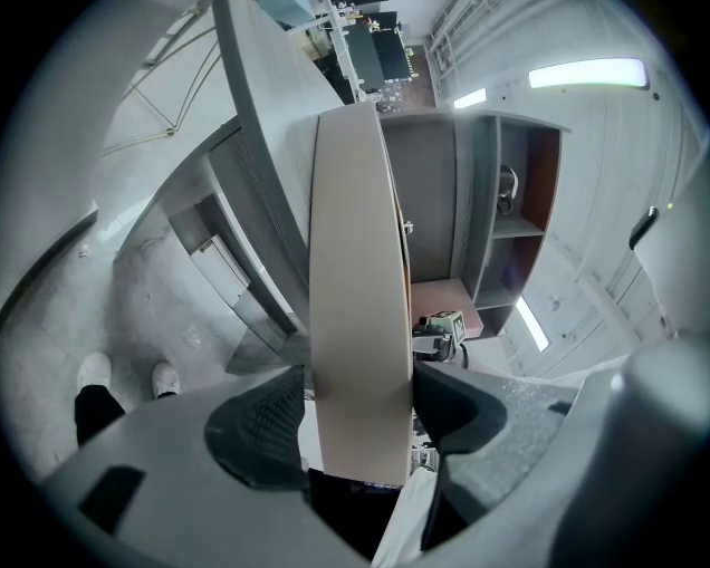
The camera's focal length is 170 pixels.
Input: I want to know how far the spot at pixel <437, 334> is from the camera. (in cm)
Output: 30.1 cm
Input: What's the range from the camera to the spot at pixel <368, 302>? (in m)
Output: 0.084 m
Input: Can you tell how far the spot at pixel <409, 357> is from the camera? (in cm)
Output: 7.7 cm
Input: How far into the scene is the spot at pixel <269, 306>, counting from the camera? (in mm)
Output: 605 mm
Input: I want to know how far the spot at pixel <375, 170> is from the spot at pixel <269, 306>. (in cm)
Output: 63.4 cm
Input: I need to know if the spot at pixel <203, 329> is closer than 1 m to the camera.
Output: yep
